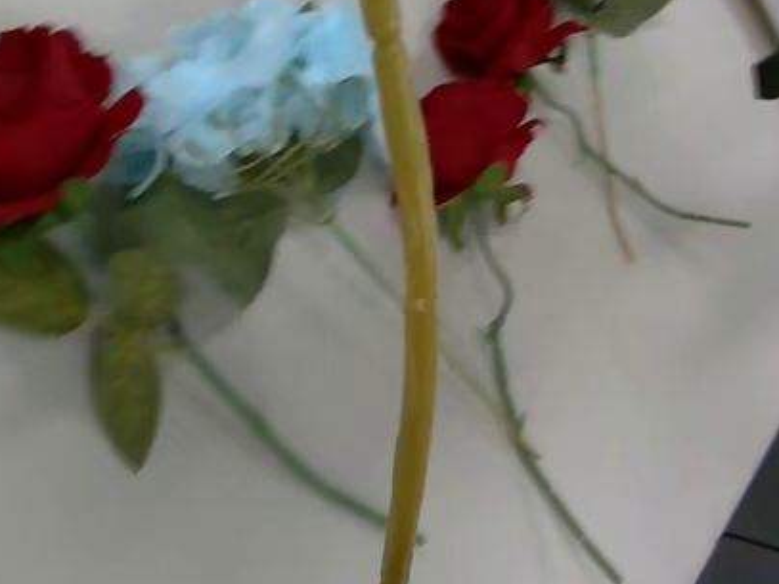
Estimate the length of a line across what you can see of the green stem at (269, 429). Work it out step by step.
True size ≈ 13.5 cm
Opposite edges: (173, 340), (368, 521)
Size in pixels = √((368 - 173)² + (521 - 340)²) = 266 px
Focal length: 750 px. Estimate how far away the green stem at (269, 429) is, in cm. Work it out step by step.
Depth = focal length × true size / size in pixels = 750 × 13.5 / 266 = 38.1 cm
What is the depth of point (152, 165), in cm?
32.5
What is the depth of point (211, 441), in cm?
34.5
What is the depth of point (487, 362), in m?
0.45
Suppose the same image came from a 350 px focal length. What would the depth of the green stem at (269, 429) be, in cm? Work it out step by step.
Depth = focal length × true size / size in pixels = 350 × 13.5 / 266 = 17.8 cm
